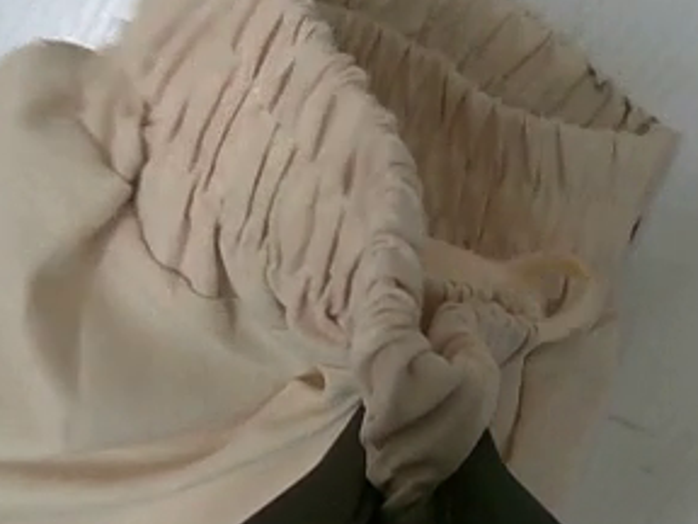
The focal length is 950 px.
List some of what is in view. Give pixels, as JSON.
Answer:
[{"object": "gathered elastic waistband", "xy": [342, 120]}]

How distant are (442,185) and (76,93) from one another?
8.8 cm

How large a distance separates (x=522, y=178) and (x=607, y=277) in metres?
0.032

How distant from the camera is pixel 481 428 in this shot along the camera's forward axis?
0.119 metres

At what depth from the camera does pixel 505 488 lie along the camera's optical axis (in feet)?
0.327

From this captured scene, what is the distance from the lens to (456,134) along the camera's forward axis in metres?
0.203

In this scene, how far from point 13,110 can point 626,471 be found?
0.172 m

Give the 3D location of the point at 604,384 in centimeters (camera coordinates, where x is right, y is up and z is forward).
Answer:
(6.2, -2.9, 22.3)

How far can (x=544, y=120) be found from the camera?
0.203 m

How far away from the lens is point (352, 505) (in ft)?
0.317

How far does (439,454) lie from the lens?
4.37 inches

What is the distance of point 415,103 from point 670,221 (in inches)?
2.67

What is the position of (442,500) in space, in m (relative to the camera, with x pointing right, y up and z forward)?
(0.010, -0.026, 0.102)

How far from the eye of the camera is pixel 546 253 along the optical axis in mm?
206

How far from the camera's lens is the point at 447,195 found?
0.669 feet
